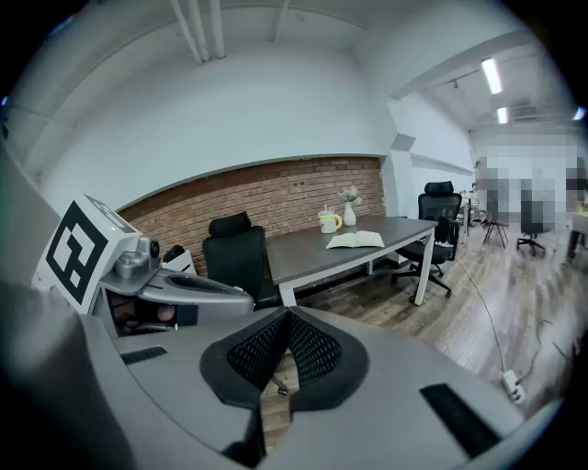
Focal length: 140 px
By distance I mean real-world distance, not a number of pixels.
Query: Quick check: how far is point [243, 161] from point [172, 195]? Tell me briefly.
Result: About 747 mm apart.
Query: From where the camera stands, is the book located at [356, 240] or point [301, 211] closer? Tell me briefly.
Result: Looks like the book located at [356, 240].
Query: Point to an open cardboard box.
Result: No open cardboard box in view, so I can't say.
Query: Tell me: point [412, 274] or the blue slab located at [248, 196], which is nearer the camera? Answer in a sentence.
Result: I don't see a blue slab.
